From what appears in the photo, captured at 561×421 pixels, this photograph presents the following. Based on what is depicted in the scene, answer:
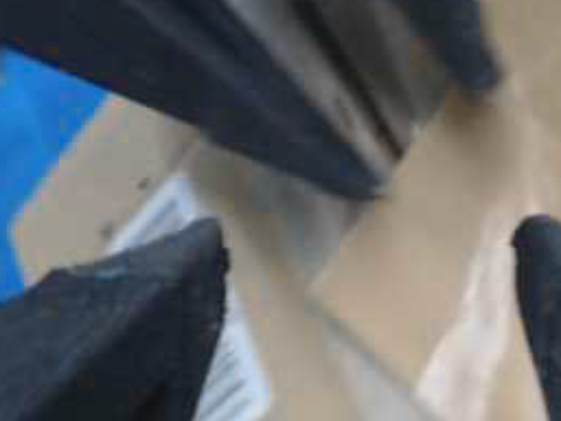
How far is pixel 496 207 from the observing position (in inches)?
9.17

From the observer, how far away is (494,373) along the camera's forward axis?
0.23 meters

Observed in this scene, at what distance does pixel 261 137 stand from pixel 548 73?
0.166ft

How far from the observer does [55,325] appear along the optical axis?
0.10m

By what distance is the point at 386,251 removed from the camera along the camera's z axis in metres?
0.25

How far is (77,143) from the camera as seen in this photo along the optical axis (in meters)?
0.32

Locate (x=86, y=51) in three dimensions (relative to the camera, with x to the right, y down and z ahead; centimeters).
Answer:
(-3.0, -2.5, 21.7)

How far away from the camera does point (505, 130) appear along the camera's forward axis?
0.24 meters

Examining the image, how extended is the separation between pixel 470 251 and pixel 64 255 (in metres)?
0.11

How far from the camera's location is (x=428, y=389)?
0.23 meters

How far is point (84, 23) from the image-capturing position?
0.21 metres

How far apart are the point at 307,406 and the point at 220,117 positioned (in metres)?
0.06

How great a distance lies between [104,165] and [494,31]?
10.4cm

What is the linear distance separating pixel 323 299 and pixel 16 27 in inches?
2.99

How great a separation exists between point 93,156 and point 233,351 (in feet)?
0.22

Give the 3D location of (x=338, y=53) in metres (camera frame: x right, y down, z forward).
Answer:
(0.011, -0.030, 0.266)

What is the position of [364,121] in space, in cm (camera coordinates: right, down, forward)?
(1.6, -1.6, 25.6)

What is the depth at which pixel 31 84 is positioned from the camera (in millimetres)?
511
